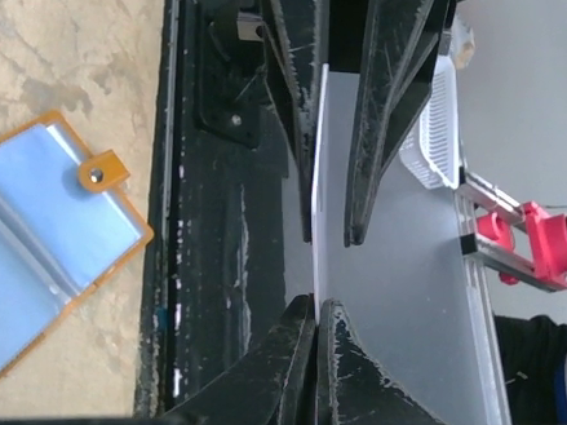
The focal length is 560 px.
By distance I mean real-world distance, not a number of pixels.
Q: distance between point [384, 31] and point [72, 388]?
Answer: roughly 11.2 inches
Which one is less deep in the scene, point [72, 388] or point [531, 424]?
Answer: point [72, 388]
Distance of point [9, 140] from the lens?
Answer: roughly 13.4 inches
What's the camera's distance to point [12, 321]?
Answer: roughly 12.2 inches
camera to point [384, 31] distance pls
Answer: roughly 5.9 inches
